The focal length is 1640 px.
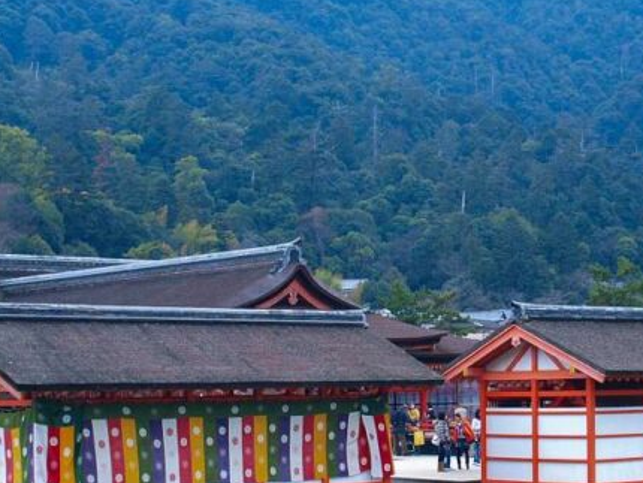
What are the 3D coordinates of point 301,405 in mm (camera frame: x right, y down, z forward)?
(-386, 3132, 31192)

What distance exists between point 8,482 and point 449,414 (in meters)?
16.7

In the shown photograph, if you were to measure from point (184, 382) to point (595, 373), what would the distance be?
759 cm

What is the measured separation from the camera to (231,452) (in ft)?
99.6

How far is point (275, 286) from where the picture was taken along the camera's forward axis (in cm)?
4265

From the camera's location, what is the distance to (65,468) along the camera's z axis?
93.1 ft

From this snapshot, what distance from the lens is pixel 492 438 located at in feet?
108

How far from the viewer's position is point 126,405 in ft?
95.3

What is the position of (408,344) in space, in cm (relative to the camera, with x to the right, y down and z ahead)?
(271, 321, 5084)

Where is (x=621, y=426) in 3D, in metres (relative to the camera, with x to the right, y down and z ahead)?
(5.86, 3.63, 31.58)

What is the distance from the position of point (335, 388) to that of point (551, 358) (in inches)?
169

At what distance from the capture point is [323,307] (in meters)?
44.9

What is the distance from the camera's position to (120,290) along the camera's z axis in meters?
49.6

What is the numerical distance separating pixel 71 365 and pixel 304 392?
4809 millimetres

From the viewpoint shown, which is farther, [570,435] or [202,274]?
[202,274]

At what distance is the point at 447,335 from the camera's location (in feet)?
179

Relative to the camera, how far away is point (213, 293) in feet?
146

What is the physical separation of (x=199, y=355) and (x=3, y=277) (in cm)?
2863

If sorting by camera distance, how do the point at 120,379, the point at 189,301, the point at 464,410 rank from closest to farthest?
1. the point at 120,379
2. the point at 189,301
3. the point at 464,410

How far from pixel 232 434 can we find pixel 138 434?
196 cm

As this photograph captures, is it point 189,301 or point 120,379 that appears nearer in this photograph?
point 120,379

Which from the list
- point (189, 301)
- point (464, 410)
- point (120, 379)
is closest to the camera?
point (120, 379)

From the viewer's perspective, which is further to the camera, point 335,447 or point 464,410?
point 464,410
